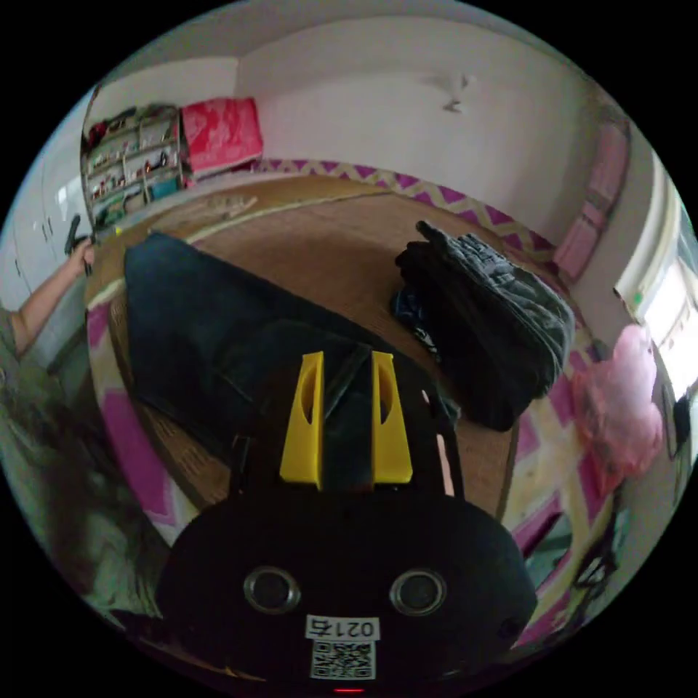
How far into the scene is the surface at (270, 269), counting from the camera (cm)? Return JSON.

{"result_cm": 45.0}

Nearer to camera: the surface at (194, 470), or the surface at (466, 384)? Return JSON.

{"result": "surface at (194, 470)"}

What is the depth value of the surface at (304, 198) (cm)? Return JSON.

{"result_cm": 93.1}

